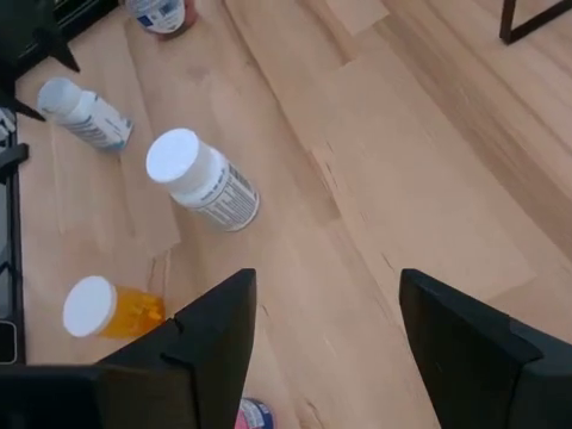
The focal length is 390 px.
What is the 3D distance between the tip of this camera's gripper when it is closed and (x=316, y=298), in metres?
0.190

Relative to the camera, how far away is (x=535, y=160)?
270mm

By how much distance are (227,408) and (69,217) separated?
422 millimetres

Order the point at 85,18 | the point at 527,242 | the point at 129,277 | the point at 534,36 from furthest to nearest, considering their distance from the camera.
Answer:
the point at 85,18 → the point at 129,277 → the point at 534,36 → the point at 527,242

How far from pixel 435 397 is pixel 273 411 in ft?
0.716

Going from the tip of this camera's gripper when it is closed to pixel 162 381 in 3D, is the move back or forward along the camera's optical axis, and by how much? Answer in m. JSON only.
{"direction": "back", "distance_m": 0.059}

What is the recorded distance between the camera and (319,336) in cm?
28.2

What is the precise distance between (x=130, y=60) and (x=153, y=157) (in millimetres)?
294

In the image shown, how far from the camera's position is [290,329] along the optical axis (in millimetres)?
292

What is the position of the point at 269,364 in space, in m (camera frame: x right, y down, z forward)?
(-0.012, 0.111, 0.288)

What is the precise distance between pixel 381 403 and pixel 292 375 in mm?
65

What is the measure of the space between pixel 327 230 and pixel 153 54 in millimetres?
340

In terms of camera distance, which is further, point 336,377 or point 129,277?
point 129,277

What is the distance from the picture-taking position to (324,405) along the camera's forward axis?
264 mm

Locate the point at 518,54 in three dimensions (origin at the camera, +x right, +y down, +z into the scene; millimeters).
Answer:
(187, -128, 304)

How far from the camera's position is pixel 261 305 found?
0.308 metres

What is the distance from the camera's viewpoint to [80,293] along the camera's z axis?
0.962 feet

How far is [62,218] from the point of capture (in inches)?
17.19

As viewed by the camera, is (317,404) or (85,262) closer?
(317,404)

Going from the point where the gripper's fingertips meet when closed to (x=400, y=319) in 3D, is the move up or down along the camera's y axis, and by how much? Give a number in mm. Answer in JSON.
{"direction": "down", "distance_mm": 54}

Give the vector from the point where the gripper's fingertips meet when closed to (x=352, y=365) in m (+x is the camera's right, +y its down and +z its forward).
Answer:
(0.032, 0.085, 0.158)

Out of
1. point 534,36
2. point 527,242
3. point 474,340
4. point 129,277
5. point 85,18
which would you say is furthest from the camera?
point 85,18

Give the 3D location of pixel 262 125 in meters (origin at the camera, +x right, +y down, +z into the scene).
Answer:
(-0.022, -0.086, 0.376)

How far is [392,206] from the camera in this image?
298mm

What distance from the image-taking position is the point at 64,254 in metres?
0.414

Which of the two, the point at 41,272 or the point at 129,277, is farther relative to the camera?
the point at 41,272

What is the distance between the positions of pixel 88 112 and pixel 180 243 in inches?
6.62
